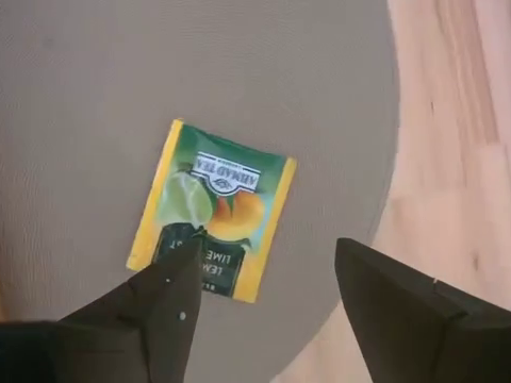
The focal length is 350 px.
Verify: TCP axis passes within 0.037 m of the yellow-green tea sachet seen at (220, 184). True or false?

true

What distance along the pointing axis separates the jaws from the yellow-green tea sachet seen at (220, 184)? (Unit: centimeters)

6.8 cm

